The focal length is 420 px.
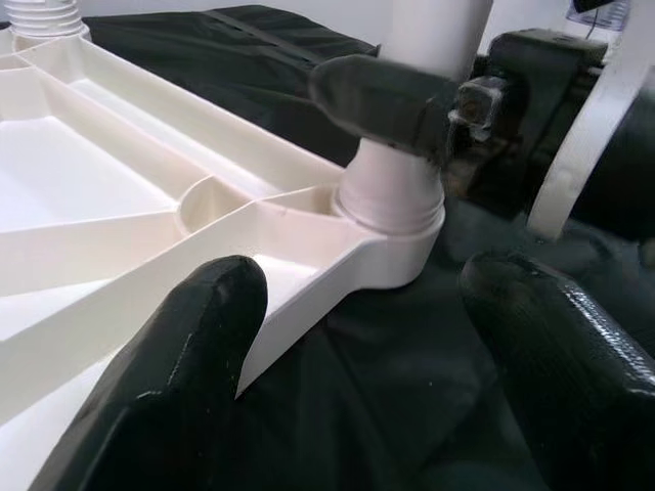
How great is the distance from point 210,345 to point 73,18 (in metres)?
0.42

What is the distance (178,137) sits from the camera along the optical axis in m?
0.29

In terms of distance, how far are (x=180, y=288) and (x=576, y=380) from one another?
0.07 meters

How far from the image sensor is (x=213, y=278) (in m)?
0.08

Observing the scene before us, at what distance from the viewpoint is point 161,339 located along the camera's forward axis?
0.208 ft

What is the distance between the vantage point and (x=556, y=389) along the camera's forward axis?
0.06 metres

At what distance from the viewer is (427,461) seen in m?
0.16

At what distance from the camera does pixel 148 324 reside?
0.07 meters

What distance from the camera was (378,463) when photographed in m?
0.16

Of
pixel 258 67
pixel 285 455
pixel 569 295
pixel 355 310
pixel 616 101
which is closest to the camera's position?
pixel 569 295

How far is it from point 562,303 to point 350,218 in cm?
13.7

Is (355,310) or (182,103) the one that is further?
(182,103)

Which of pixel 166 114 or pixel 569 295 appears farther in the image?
pixel 166 114

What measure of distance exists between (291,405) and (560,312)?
12.7 cm

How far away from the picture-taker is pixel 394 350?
0.20m

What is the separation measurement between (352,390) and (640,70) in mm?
147

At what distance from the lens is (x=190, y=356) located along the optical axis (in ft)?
0.20

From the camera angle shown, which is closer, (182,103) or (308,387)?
(308,387)

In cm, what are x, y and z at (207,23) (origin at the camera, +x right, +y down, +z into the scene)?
(-15.9, -28.0, 52.4)

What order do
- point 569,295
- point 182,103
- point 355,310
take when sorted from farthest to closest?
1. point 182,103
2. point 355,310
3. point 569,295

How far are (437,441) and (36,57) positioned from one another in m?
0.38

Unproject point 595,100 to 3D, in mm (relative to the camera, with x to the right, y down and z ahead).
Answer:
(65, -35, 103)

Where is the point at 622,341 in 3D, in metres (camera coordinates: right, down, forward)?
(0.044, 0.015, 0.062)
